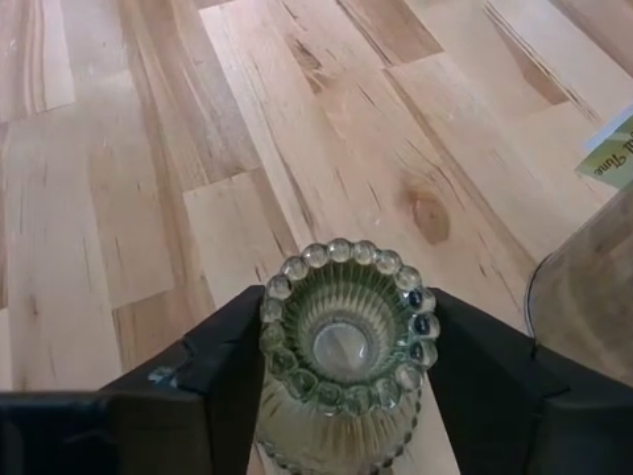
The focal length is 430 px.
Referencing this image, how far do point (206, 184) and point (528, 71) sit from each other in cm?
20.5

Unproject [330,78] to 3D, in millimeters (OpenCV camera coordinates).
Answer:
(8, -96, 260)

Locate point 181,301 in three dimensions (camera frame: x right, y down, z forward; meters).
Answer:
(-0.061, 0.029, 0.191)

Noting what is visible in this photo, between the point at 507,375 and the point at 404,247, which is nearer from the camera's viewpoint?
the point at 507,375

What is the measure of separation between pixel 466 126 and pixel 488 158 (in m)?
0.025

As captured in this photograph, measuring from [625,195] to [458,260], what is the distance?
0.075 meters

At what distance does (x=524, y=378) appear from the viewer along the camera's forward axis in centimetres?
6.4

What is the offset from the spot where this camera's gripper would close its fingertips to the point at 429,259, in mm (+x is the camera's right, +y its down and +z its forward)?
(45, -10, 91)

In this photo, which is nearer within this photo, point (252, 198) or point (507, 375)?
point (507, 375)

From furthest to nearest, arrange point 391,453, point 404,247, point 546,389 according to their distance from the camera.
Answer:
point 404,247 → point 391,453 → point 546,389

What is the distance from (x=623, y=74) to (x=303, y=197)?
0.213 meters

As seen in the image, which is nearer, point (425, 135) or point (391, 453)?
point (391, 453)

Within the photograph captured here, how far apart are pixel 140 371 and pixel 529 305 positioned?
0.173 metres

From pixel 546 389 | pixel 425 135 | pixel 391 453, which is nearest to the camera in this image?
pixel 546 389

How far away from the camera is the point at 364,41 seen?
27.7 centimetres

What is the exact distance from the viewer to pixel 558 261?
17.3 centimetres

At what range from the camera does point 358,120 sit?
0.244m

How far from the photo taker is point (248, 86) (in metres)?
0.257

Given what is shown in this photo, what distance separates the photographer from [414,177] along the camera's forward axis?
224 mm

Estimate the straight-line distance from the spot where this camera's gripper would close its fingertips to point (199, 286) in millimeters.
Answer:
104

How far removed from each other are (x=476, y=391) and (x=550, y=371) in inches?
0.61

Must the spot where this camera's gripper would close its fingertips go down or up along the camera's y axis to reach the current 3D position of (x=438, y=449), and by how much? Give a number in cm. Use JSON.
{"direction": "down", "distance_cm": 6.1}

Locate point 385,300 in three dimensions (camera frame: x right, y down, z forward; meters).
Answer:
(0.016, 0.015, 0.102)

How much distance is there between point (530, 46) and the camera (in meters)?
0.275

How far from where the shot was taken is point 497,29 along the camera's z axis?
283 millimetres

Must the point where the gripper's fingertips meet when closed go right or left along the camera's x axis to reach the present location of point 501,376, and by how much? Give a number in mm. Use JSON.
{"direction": "right", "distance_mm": 22}

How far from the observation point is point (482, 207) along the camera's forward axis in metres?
0.215
